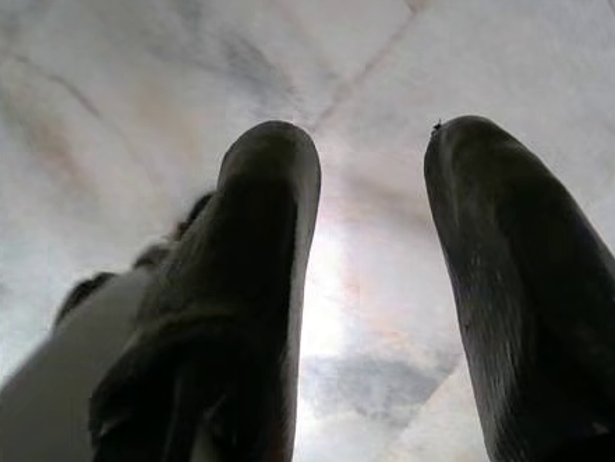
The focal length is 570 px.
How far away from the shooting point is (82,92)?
601mm

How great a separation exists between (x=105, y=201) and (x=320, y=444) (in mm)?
389

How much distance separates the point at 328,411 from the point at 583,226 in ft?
2.103

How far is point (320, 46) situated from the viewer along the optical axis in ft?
2.038

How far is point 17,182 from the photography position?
0.611 m

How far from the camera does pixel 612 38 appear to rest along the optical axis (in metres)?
0.675

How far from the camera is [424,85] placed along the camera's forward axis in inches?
25.25

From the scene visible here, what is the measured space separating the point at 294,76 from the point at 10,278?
0.376 meters

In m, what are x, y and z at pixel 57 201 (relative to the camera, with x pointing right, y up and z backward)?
(-0.265, 0.032, -0.617)

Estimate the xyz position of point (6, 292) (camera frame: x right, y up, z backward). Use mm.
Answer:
(-321, -65, -628)

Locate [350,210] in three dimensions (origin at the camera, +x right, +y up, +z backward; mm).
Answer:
(51, 25, -656)

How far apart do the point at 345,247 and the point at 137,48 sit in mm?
316

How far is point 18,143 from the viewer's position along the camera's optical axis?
1.983ft

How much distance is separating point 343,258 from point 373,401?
189 mm

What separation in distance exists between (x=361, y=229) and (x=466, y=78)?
21.9 cm

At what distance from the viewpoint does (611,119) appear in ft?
2.234

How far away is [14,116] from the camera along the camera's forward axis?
600 mm

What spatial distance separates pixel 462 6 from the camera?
25.12 inches
